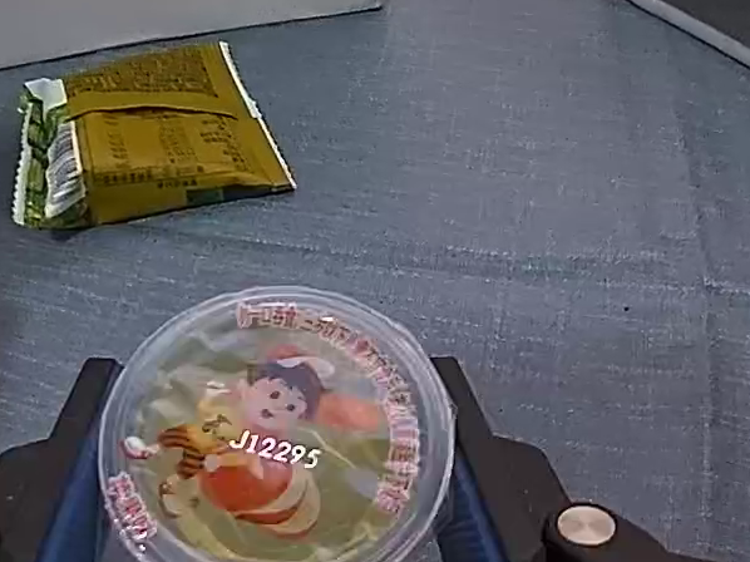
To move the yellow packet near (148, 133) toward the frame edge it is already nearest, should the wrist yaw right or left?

right

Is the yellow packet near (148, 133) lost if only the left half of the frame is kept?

no

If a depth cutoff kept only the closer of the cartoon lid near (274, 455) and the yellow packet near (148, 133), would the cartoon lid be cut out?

no

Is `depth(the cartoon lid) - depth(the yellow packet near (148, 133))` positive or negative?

negative

